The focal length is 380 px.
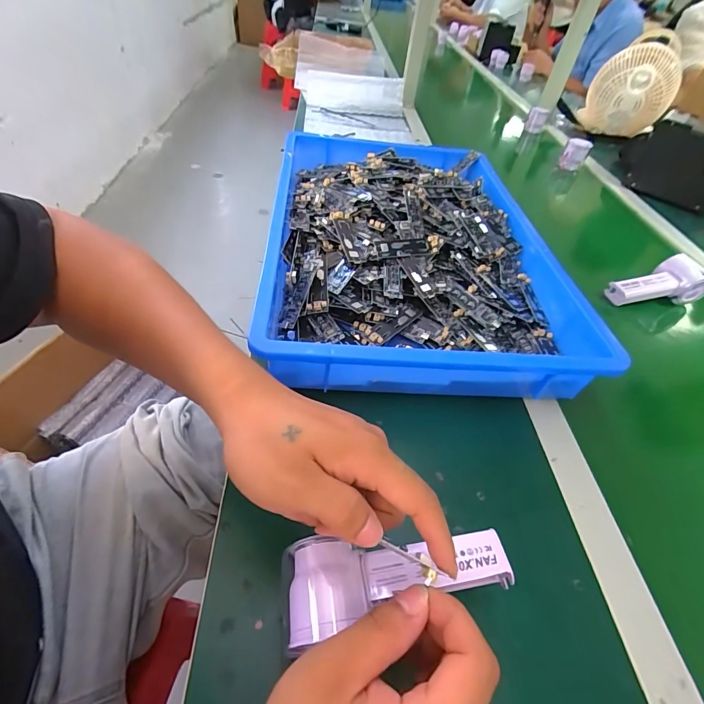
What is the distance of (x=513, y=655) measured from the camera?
0.265 metres

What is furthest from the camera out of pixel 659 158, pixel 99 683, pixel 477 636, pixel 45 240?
pixel 659 158

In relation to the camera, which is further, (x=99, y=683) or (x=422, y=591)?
(x=99, y=683)

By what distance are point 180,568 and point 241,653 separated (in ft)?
0.667

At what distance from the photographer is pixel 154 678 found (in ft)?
1.547

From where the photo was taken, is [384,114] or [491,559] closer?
[491,559]

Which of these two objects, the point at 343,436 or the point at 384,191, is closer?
the point at 343,436

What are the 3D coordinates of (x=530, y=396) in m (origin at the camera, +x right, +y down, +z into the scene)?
(0.193, 0.048, 0.414)

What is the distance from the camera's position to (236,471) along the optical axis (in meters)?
0.213

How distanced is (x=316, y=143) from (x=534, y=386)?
0.585 metres

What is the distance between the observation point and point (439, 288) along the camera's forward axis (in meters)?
0.481

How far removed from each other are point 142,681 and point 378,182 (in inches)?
28.93

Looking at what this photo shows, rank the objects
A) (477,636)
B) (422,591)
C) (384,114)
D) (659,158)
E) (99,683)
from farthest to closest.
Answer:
1. (384,114)
2. (659,158)
3. (99,683)
4. (422,591)
5. (477,636)

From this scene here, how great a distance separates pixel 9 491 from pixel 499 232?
67.2cm

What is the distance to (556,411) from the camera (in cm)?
42.4

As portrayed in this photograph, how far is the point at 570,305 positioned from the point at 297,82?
3.664 feet

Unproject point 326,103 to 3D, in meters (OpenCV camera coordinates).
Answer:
(-0.076, -0.757, 1.175)

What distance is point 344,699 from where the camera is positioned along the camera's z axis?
171 mm

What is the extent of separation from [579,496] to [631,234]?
1.147m

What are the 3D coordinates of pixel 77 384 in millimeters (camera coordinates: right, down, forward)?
(-703, 82, 982)

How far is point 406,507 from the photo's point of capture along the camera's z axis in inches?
8.28

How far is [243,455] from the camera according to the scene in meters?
0.211

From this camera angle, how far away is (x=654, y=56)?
100.9 cm
